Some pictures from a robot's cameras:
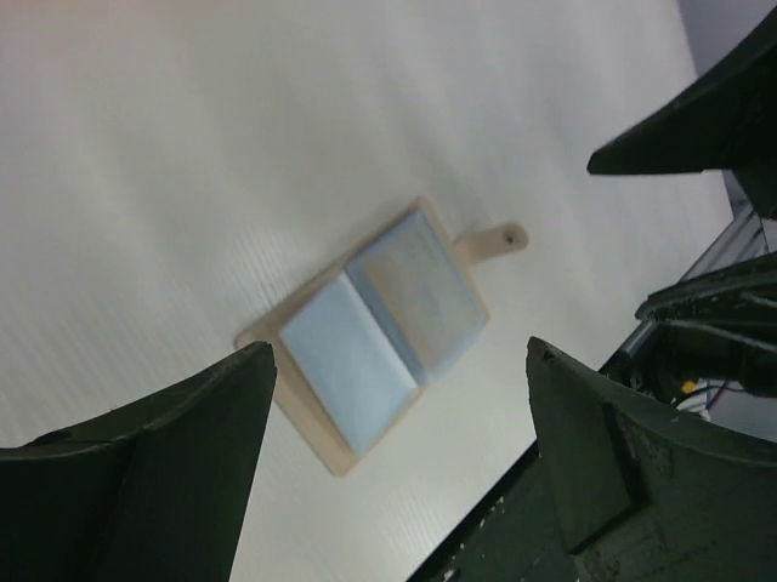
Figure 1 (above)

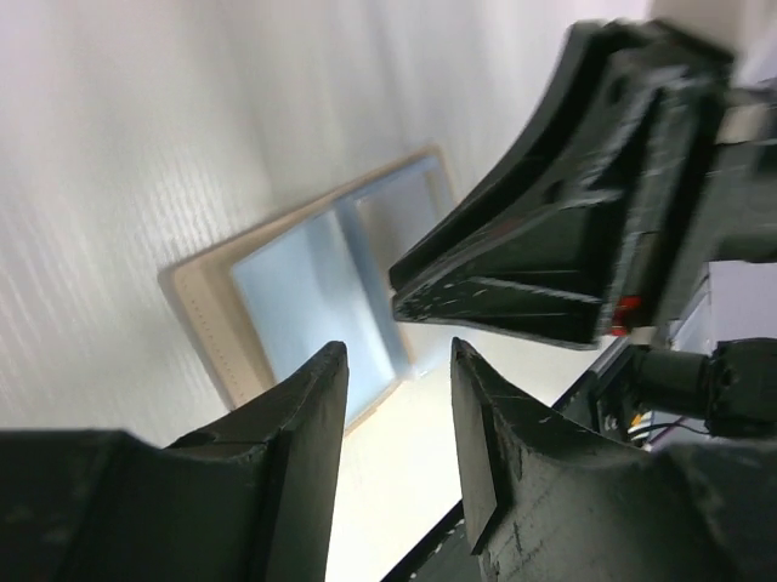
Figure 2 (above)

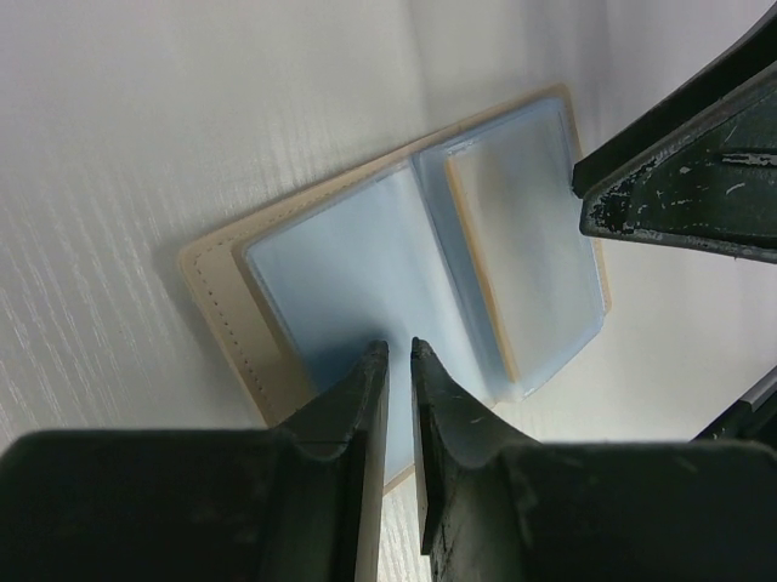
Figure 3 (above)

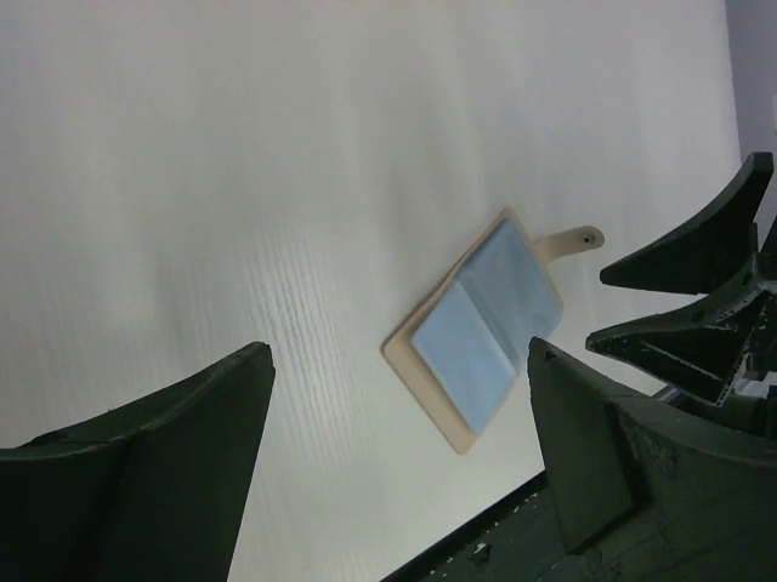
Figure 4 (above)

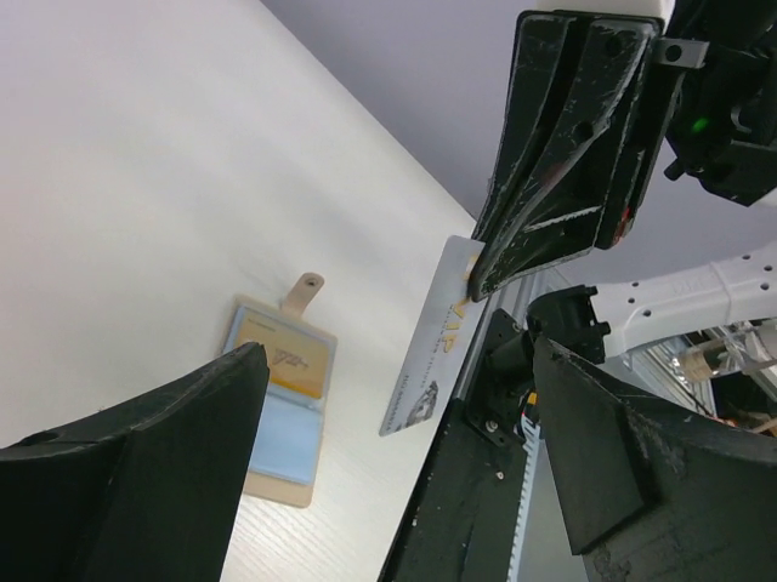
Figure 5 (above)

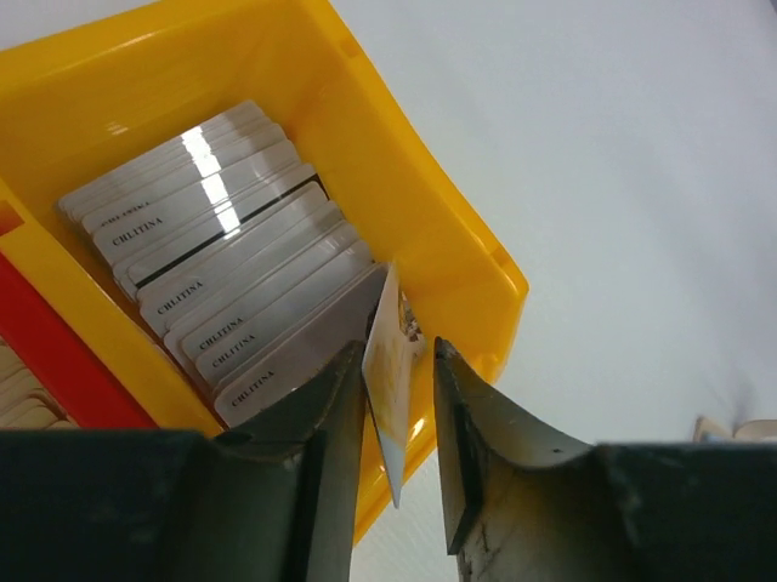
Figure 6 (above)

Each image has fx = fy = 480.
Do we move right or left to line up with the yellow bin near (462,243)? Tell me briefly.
Right, as far as I can tell.
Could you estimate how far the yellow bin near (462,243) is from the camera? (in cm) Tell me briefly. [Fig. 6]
18 cm from the camera.
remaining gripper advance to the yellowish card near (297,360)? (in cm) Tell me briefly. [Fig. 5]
Approximately 14 cm.
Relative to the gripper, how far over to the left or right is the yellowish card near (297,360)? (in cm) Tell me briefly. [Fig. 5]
Maybe 9 cm to the left.
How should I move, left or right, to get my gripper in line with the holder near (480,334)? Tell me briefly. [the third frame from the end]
Right, judging by the image.
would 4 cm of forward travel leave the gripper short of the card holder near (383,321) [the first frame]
Yes
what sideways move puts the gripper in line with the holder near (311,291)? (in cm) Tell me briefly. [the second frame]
4 cm to the left.
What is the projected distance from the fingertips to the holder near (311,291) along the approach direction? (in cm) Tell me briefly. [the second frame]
Roughly 5 cm ahead of the tips.
